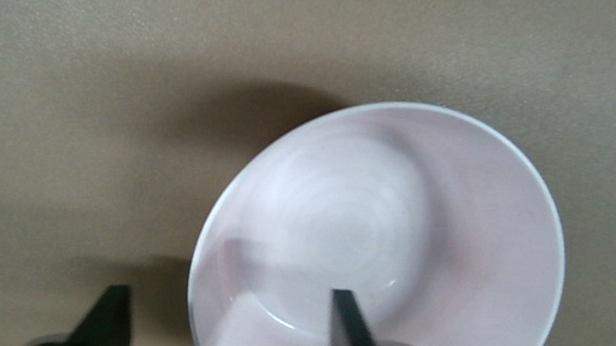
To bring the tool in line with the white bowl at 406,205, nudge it right.
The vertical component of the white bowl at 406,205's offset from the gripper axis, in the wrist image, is 0.04 meters up.
